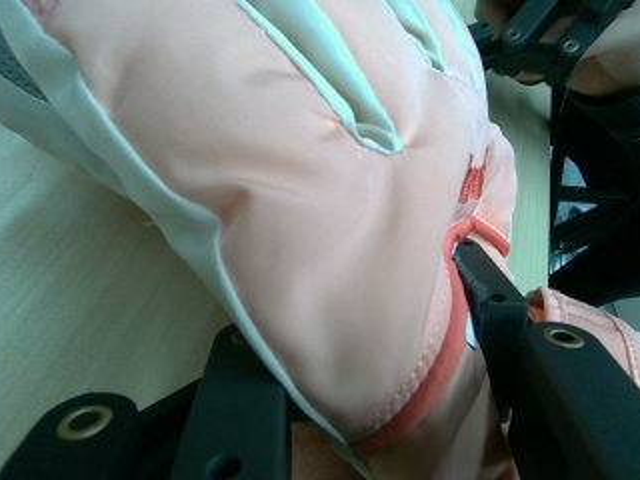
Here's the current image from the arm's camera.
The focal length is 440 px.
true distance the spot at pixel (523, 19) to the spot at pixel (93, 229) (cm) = 18.3
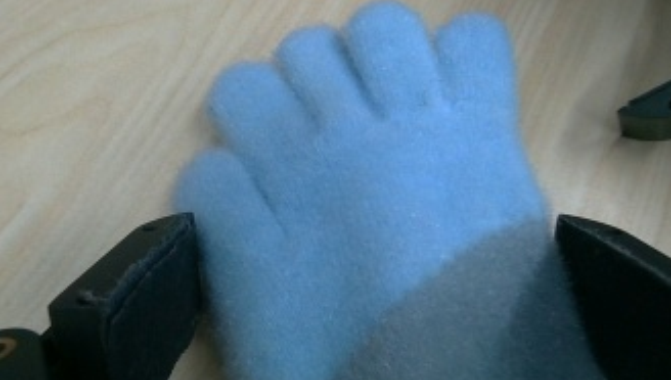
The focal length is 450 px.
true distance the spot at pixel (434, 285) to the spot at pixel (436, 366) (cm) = 1.3
